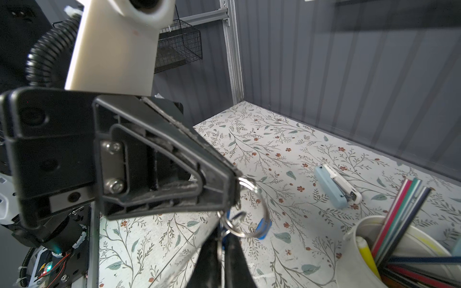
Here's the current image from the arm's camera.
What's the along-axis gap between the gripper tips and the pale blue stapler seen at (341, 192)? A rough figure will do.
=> 20 centimetres
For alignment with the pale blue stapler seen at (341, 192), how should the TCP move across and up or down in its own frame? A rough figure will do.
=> right 26 centimetres, down 17 centimetres
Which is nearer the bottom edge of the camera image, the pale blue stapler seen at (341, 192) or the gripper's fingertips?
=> the gripper's fingertips
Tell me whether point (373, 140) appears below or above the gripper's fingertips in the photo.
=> above
